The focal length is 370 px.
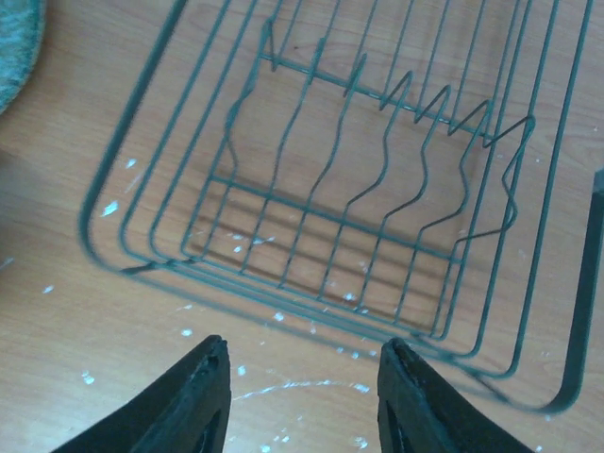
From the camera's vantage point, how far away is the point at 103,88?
29.3cm

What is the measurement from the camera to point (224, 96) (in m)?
0.302

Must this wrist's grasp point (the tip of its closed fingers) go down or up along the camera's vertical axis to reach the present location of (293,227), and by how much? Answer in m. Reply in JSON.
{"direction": "up", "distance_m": 0.030}

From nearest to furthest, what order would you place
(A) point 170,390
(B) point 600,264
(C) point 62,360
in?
(A) point 170,390
(C) point 62,360
(B) point 600,264

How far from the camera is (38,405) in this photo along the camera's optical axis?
9.85 inches

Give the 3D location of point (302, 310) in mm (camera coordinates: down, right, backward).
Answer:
(65, 1, -279)

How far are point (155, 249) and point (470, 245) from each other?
0.249 meters

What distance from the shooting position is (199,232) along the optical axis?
0.922 ft

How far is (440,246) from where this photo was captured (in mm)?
299

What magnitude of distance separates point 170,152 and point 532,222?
305 mm

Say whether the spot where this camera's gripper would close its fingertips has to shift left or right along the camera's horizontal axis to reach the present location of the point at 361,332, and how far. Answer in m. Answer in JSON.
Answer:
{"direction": "right", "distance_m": 0.044}

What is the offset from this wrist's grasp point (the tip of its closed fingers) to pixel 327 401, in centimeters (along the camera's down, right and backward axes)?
(9.7, 1.7, -17.5)

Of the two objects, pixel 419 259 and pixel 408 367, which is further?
pixel 419 259

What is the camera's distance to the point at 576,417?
11.31 inches

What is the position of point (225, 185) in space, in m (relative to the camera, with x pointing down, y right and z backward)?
(-0.031, -0.060, -0.289)

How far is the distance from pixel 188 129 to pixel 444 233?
8.77 inches

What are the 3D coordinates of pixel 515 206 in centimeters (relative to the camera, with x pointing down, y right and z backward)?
(-1.6, 18.2, -31.1)

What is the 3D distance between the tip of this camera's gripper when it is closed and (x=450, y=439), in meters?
0.046

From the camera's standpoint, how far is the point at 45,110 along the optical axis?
0.285 meters

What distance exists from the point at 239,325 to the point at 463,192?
212mm

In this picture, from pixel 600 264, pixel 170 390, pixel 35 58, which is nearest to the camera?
pixel 170 390

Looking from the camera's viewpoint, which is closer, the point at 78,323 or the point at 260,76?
the point at 78,323

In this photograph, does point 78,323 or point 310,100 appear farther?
point 310,100

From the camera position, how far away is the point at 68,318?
26.1cm

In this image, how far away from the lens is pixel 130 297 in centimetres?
26.8

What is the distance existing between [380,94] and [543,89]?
15.5 centimetres

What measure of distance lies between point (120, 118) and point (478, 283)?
0.316 metres
